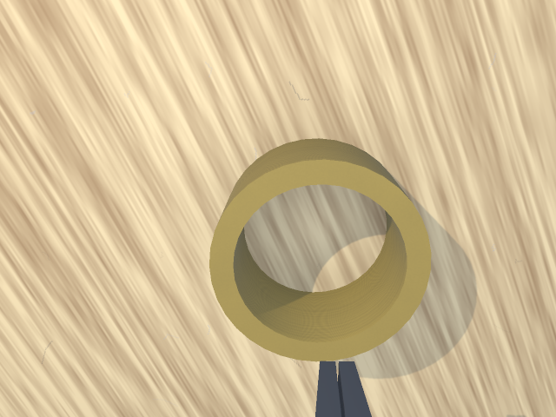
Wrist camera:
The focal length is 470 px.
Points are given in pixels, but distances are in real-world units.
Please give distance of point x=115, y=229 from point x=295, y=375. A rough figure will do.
~13 centimetres
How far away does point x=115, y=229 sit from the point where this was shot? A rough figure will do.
~26 centimetres
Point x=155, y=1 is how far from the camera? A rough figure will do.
~22 centimetres
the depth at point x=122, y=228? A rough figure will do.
~26 centimetres
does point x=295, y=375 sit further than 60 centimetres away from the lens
no
